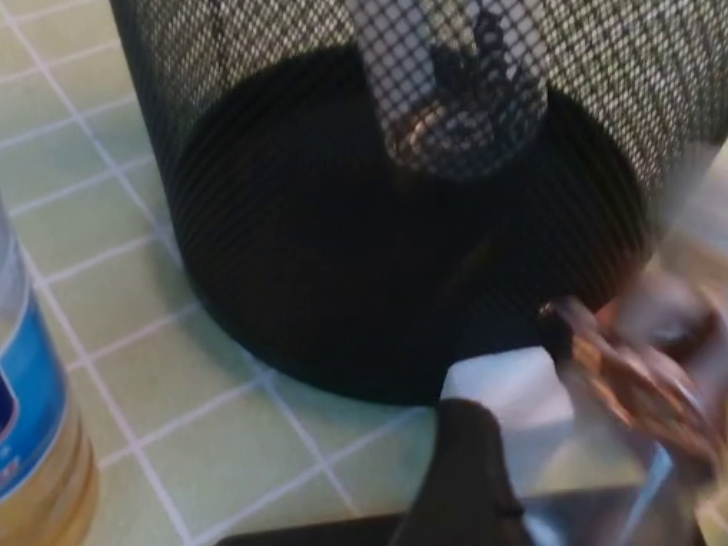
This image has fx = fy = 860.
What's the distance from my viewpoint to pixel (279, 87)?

Approx. 19.6 centimeters

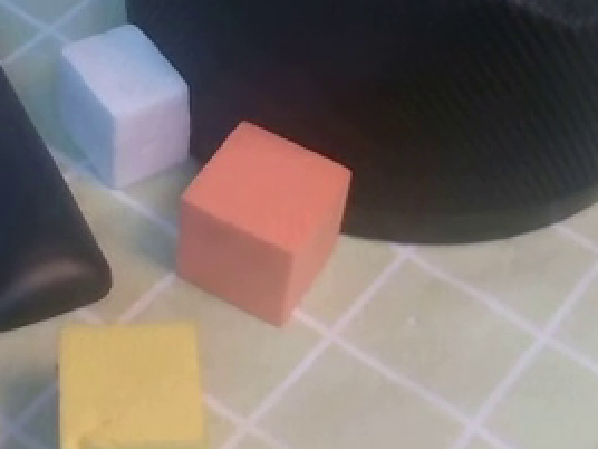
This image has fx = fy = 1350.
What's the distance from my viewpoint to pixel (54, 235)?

Approx. 37.2 centimeters

